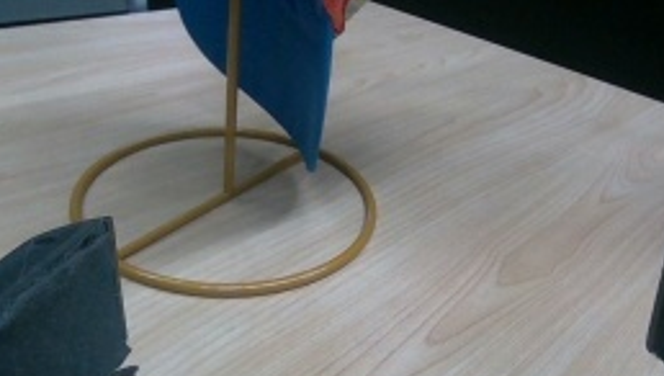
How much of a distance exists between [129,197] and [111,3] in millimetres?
1758

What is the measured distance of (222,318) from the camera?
230 mm

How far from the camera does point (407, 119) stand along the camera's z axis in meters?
0.429

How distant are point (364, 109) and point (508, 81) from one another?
7.05 inches

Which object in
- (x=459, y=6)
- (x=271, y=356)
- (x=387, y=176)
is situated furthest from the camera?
(x=459, y=6)

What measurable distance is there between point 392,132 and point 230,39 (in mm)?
171

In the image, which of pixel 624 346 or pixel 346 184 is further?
pixel 346 184

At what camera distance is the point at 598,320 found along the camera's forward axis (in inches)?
9.95

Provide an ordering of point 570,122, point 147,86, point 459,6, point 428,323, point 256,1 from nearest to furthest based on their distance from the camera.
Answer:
point 428,323, point 256,1, point 147,86, point 570,122, point 459,6

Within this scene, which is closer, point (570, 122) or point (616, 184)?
point (616, 184)

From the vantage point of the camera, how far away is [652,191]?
0.371 metres

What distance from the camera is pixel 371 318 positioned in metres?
0.239

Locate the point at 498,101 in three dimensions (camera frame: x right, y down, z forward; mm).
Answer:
(142, -73, 484)

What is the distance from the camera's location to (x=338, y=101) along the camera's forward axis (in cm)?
44.4

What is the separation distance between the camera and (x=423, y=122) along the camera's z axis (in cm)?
42.9

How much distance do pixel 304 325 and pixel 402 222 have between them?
99 mm

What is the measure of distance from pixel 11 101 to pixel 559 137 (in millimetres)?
397

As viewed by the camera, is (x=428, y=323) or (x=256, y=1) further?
(x=256, y=1)

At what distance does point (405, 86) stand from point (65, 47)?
0.291 meters

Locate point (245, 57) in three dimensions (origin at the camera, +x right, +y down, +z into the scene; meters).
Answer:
(-0.043, -0.064, 0.283)

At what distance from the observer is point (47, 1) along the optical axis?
1.704 metres

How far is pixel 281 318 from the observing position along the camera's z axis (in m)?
0.233

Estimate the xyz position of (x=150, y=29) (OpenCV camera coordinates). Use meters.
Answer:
(-0.174, -0.151, 0.547)
